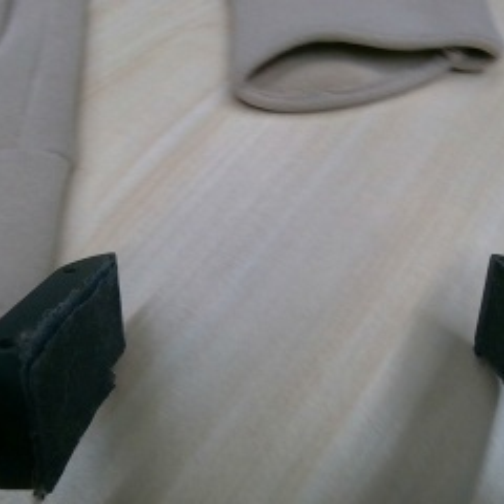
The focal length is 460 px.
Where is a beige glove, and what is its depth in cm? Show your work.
Position in the image: (326, 53)
Opposite edges: (232, 55), (498, 55)
Size in pixels = 498 - 232 = 266 px
Actual size ≈ 8.6 cm
Distance from the camera = focal length × actual size / size in pixels = 460 × 8.6 / 266 = 14.9 cm
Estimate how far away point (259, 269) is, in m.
0.11
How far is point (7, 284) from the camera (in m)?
0.10
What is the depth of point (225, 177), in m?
0.13
